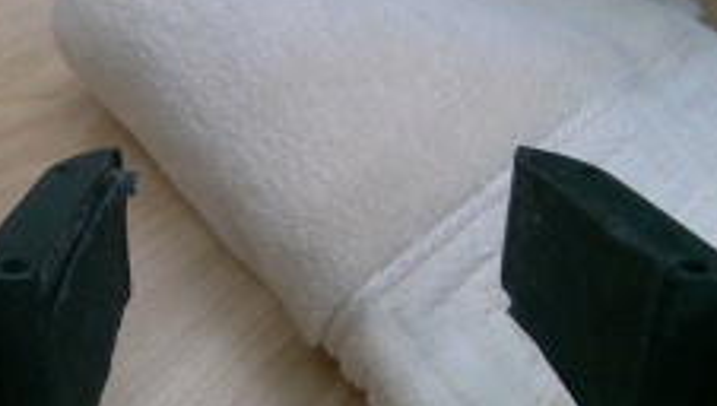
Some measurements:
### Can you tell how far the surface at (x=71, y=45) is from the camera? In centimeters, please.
18.0 cm

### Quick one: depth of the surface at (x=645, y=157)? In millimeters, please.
189 mm

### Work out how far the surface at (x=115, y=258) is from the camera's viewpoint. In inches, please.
3.6 in

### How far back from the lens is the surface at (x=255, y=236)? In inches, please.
6.3 in

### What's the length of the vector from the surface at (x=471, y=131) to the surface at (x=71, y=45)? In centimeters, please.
11.0 cm

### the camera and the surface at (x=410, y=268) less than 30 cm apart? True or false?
true

